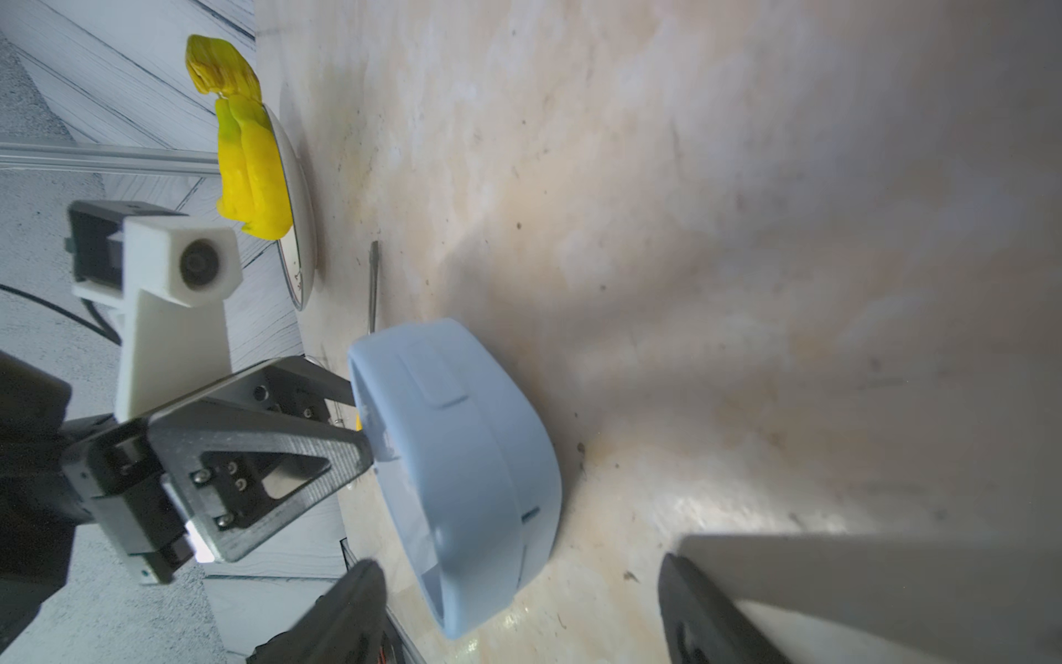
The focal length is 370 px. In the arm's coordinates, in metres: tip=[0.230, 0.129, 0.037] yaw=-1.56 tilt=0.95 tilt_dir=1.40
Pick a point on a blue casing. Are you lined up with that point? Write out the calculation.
Blue casing: at (471, 460)
Where the gripper would land if lowered straight down: (604, 514)
Offset right in the image ~ -0.019 m
Offset up in the image ~ 0.021 m
Image right, in the arm's axes = (cos(yaw), sin(yaw)) = (cos(-1.56), sin(-1.56)) = (0.011, -1.000)
Image up, in the arm's axes = (-sin(yaw), cos(yaw)) = (1.000, 0.011)
Move = offset right * image right + offset up * image up = -0.019 * (0.011, -1.000) + 0.021 * (1.000, 0.011) = (0.021, 0.019) m
Goal = tip + move = (0.230, 0.129) + (0.021, 0.019) = (0.251, 0.148) m
Distance to move = sqrt(0.021**2 + 0.019**2) = 0.028 m
Lined up (within 0.02 m)? 0.028 >= 0.02, so no
